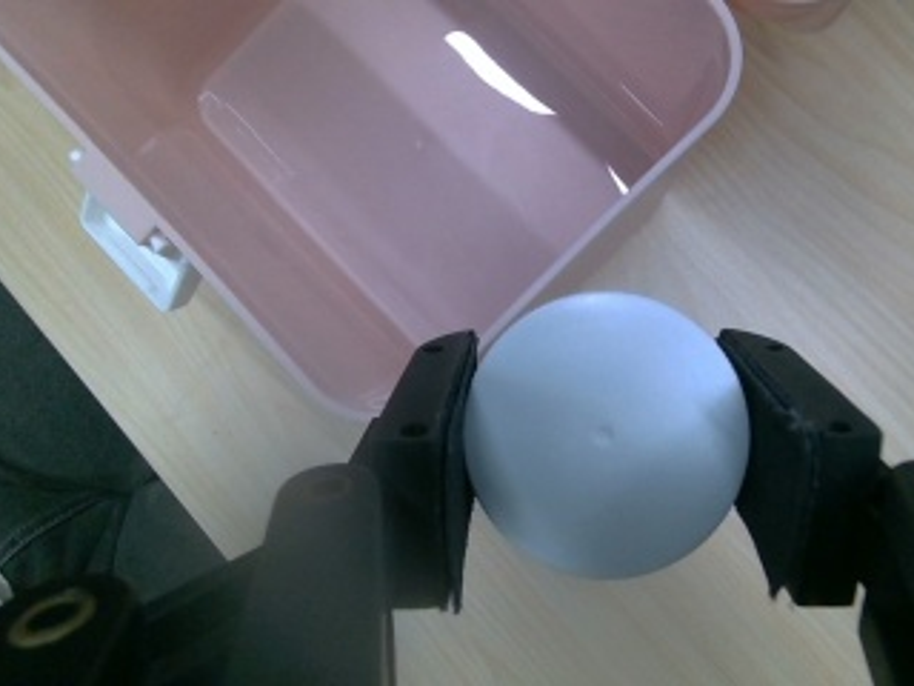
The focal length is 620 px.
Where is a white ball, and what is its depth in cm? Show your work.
Location: (606, 413)
Edge pixels: (606, 295), (606, 575)
Size in the image = 575 - 295 = 280 px
True size ≈ 3.9 cm
Depth = focal length × true size / size in the image = 620 × 3.9 / 280 = 8.6 cm
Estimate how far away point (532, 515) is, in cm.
8.4
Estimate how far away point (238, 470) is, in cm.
30.9
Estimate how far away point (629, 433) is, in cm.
8.4
